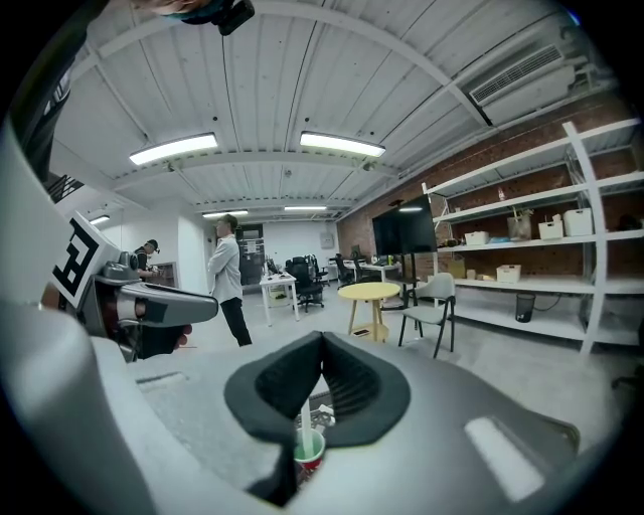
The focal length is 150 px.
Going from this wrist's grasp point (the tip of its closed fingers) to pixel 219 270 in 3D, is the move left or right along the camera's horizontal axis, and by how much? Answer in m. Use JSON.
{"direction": "left", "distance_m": 0.926}

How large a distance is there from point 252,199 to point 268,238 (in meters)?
1.412

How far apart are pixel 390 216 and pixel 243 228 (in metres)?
4.771

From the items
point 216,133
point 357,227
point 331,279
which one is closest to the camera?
point 216,133

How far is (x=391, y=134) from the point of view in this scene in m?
1.825

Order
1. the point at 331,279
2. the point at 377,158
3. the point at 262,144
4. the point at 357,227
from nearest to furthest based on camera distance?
the point at 262,144
the point at 377,158
the point at 357,227
the point at 331,279

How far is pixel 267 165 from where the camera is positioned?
8.443ft

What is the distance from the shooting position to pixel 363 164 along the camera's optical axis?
249.2 centimetres

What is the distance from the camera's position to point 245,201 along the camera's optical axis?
3875mm

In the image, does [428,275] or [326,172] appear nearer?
[428,275]

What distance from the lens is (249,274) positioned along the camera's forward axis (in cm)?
502.0

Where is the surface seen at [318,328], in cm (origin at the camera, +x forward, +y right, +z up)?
(221.3, -6.3, -109.7)

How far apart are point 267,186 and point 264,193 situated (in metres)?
0.381

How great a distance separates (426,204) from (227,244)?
221.4 centimetres

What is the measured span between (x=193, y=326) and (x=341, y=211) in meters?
5.257

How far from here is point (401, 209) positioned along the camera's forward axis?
198.5 cm

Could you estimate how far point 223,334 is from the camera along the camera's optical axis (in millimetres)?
2066

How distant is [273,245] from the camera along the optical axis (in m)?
4.922

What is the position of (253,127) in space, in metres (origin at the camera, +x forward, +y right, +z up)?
(1.590, -0.949, 1.781)

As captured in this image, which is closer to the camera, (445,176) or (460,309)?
(460,309)

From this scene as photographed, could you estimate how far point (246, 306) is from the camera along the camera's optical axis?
3.632m

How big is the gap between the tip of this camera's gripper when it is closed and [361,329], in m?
1.561

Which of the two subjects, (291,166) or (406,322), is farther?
(291,166)

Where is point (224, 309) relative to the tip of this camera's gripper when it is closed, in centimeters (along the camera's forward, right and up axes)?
(118.3, -94.4, -45.4)

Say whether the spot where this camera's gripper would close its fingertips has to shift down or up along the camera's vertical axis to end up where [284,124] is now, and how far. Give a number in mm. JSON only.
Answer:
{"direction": "up", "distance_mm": 1875}

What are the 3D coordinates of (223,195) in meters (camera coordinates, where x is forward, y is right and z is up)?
(3.401, -2.575, 1.613)

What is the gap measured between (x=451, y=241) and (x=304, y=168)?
2902mm
